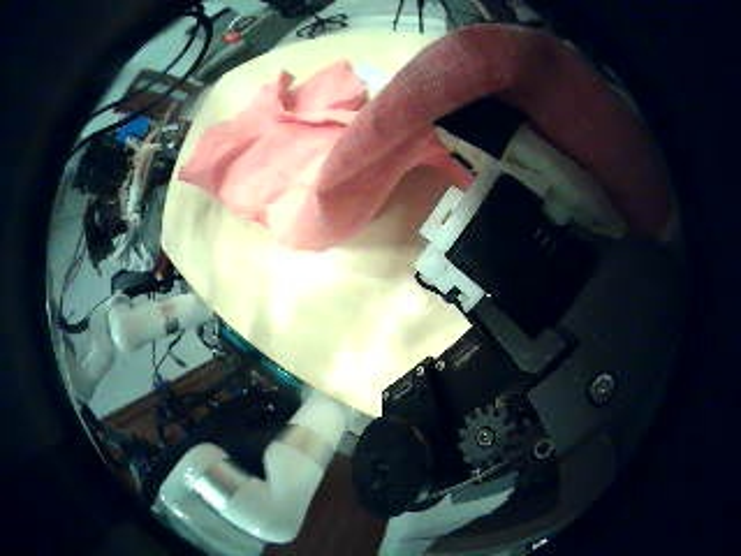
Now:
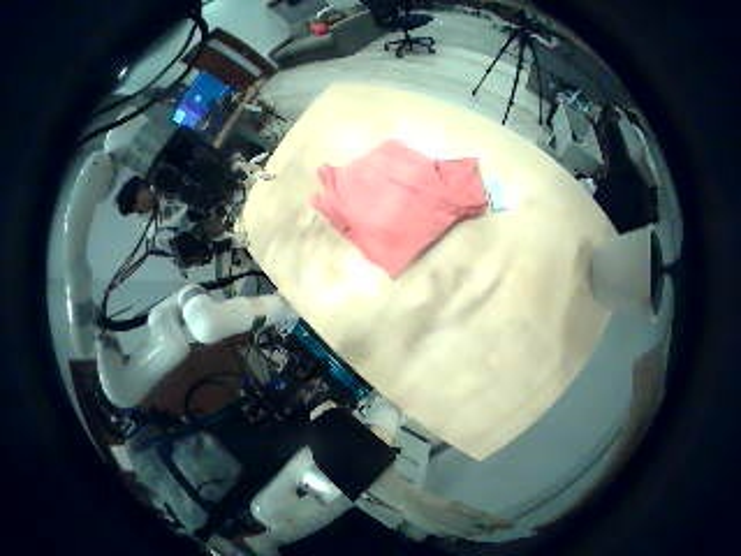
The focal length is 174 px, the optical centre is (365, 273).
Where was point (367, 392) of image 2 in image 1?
[303, 384]
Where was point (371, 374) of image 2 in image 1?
[285, 358]
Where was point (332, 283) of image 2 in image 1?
[221, 259]
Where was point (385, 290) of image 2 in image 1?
[262, 243]
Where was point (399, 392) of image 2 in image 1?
[324, 377]
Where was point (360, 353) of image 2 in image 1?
[264, 334]
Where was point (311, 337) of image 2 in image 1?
[233, 331]
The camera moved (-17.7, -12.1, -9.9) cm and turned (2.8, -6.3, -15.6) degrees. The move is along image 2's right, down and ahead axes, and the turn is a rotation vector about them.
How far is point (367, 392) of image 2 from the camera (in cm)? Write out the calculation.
Same point in image 1: (303, 384)
Lens distortion: too large to triangulate
Depth ≈ 45.2 cm
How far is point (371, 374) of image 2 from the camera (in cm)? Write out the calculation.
Same point in image 1: (285, 358)
Lens distortion: too large to triangulate
Depth ≈ 40.6 cm
